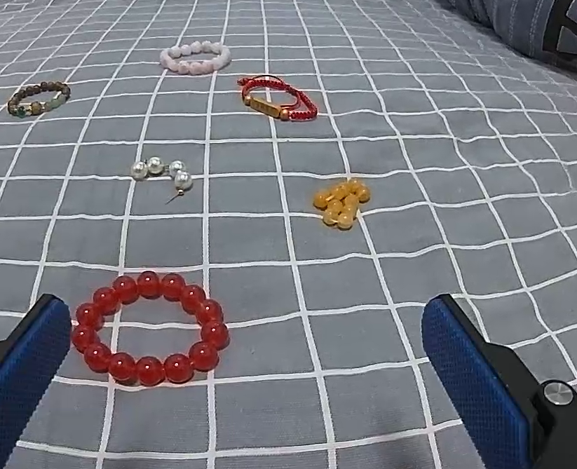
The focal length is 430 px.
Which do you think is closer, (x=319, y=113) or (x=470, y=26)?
(x=319, y=113)

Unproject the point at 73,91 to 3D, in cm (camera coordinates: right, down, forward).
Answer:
(-19.6, -12.8, 34.5)

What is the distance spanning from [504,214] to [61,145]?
1.065 ft

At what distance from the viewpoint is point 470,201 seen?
281mm

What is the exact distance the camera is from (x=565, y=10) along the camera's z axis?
1.254 ft

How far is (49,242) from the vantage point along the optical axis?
0.753 ft

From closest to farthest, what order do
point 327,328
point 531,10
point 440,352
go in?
point 440,352 < point 327,328 < point 531,10

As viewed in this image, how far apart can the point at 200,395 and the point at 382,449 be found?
83mm

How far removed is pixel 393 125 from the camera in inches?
13.22

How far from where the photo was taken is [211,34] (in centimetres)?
45.6

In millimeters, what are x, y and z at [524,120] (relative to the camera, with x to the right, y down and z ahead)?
(222, -99, 349)

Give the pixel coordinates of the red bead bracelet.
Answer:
[149, 329]

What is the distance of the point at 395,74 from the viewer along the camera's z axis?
1.302 feet

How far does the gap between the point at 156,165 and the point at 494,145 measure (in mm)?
266

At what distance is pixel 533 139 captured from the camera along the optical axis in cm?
33.2

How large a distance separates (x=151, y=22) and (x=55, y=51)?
0.13 meters

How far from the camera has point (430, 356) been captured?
0.12 meters

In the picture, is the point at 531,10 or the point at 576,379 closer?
the point at 576,379
